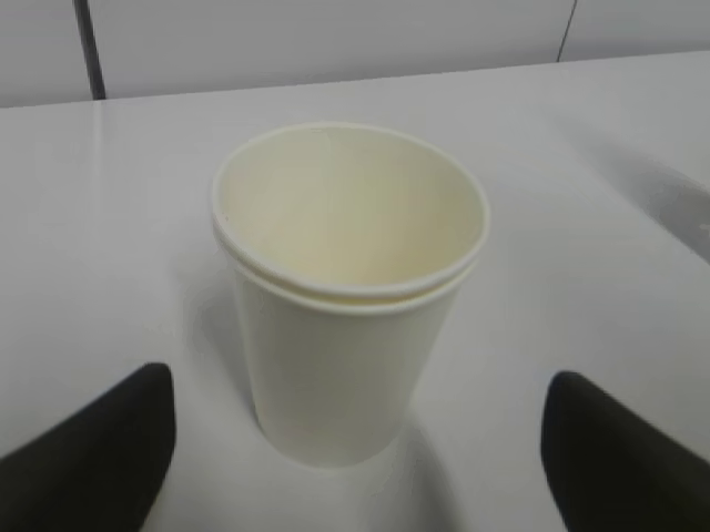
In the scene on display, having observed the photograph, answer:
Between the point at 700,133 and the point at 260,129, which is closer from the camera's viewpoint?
the point at 260,129

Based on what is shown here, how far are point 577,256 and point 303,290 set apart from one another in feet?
0.636

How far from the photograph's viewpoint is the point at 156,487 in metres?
0.111

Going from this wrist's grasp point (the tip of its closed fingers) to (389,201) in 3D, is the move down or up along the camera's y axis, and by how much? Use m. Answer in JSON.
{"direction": "up", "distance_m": 0.046}

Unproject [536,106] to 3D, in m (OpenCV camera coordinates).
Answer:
(0.132, -0.103, 0.400)

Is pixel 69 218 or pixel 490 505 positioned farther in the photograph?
pixel 69 218

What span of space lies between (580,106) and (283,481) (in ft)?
1.166

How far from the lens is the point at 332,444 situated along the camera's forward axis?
0.156 metres

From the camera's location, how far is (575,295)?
0.785 feet

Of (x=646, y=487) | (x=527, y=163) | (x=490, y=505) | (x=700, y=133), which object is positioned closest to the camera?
(x=646, y=487)

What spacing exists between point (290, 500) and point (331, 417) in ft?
0.111

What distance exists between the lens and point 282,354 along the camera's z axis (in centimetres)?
12.7

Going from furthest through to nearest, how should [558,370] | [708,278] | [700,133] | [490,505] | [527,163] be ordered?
[700,133] > [527,163] > [708,278] > [558,370] > [490,505]

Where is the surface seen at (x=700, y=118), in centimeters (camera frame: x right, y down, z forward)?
(25.8, -9.7, 41.1)

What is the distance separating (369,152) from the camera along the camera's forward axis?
167 mm

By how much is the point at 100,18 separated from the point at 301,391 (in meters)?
0.298

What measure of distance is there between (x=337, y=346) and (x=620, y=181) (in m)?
0.267

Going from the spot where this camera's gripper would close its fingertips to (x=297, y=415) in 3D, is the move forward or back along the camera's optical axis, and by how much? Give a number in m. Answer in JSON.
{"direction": "forward", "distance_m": 0.026}

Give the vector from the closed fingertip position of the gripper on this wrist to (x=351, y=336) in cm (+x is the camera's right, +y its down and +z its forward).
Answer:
(-0.3, -1.3, -0.5)

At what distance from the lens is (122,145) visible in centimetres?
30.6

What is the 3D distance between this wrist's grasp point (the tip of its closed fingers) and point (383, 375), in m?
0.012

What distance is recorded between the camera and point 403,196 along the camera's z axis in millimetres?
166

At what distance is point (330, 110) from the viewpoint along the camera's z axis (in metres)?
0.366

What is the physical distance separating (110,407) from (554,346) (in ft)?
0.554

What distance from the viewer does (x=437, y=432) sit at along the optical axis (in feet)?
0.586

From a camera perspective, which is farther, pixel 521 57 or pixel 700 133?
pixel 521 57

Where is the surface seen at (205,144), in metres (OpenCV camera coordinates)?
(-0.086, -0.060, 0.316)
